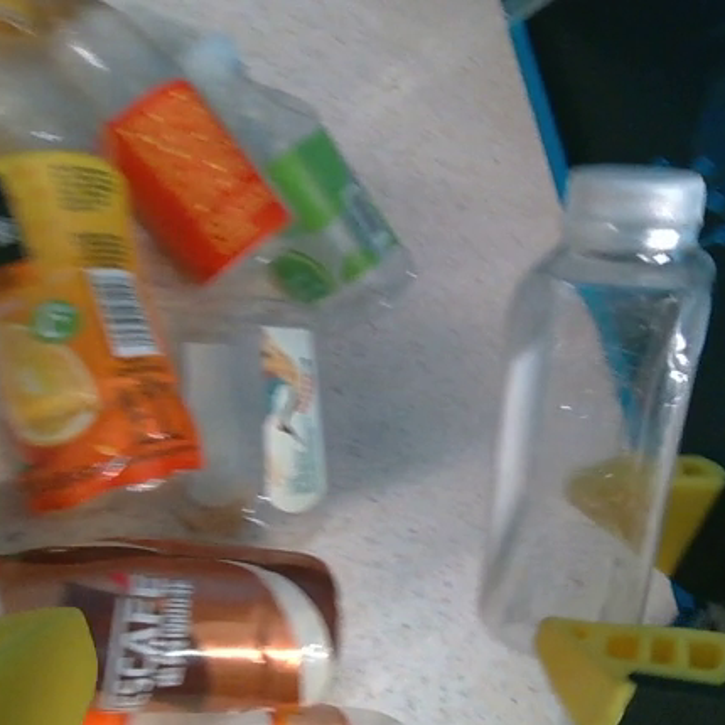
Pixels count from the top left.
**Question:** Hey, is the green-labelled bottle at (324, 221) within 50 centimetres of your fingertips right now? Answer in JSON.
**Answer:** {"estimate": true}

